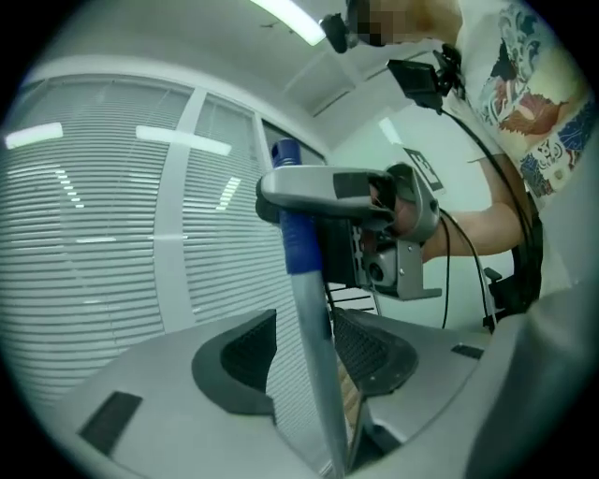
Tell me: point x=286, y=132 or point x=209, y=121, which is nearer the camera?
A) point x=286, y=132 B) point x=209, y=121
B)

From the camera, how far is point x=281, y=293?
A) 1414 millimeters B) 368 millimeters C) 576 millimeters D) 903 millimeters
C)

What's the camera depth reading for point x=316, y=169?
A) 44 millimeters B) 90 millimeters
B)

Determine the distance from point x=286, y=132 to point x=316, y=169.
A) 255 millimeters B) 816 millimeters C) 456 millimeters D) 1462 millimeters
D)

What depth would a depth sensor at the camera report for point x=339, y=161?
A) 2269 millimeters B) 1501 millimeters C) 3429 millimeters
B)

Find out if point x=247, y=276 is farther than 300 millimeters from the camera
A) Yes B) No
A)

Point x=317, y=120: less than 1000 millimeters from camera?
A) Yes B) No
B)

